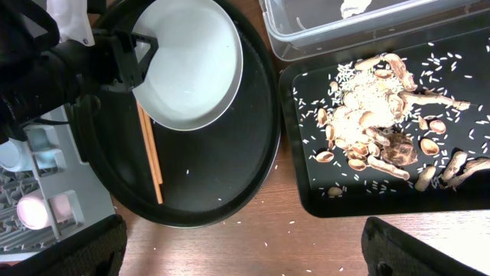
**Question:** Am I to the right of the round black tray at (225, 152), meaning I should slide left? Return JSON.
**Answer:** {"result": true}

**Question:** I need the approach-axis distance from the fingertips to the round black tray. Answer in inches. Round it. Return JSON.
**Answer:** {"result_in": 10}

